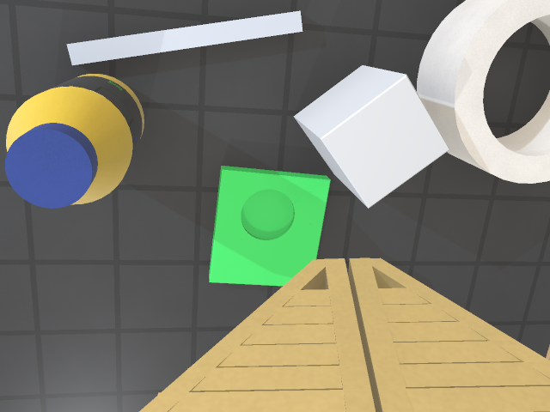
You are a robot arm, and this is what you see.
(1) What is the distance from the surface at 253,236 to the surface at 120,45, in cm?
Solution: 13
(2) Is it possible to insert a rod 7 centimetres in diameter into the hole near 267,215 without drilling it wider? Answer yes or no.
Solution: no
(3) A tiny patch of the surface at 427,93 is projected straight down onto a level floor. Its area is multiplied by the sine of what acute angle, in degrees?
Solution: 0
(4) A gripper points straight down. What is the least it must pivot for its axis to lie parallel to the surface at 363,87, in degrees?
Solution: 0
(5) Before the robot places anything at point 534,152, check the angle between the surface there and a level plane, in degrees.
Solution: 89
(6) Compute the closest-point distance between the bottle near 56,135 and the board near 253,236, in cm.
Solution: 5
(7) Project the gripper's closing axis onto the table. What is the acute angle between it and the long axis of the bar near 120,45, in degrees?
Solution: 6
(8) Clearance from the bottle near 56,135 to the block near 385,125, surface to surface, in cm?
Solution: 9
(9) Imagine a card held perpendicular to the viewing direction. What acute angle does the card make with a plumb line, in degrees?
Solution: 69
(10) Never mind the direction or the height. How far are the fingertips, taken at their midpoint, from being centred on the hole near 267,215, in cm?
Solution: 7
